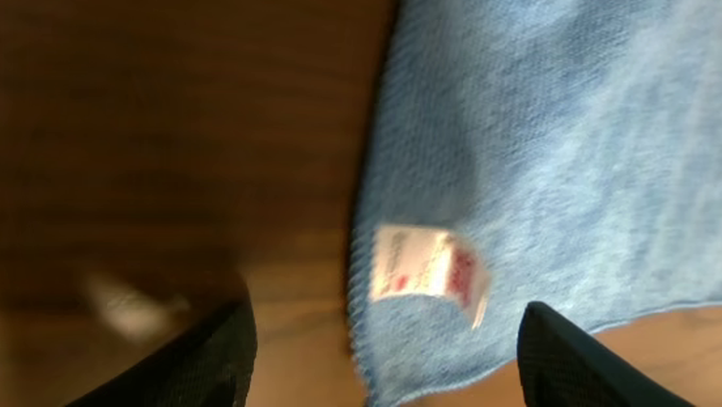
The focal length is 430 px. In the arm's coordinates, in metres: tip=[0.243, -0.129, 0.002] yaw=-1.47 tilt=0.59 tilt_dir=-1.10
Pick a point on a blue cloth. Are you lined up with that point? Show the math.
Blue cloth: at (584, 140)
Going straight down, the gripper lands at: (346, 291)
Error right in the picture ~ 0.083 m
Error up in the picture ~ 0.033 m
Picture right, in the arm's axes = (cos(yaw), sin(yaw)) = (cos(-1.47), sin(-1.47)) = (0.101, -0.995)
Picture up, in the arm's axes = (-sin(yaw), cos(yaw)) = (0.995, 0.101)
Move = error right * picture right + error up * picture up = 0.083 * (0.101, -0.995) + 0.033 * (0.995, 0.101) = (0.041, -0.079) m
New position = tip + move = (0.243, -0.129) + (0.041, -0.079) = (0.284, -0.208) m
Distance to move = sqrt(0.041**2 + (-0.079)**2) = 0.089 m
Lined up (within 0.02 m)? 0.089 >= 0.02, so no
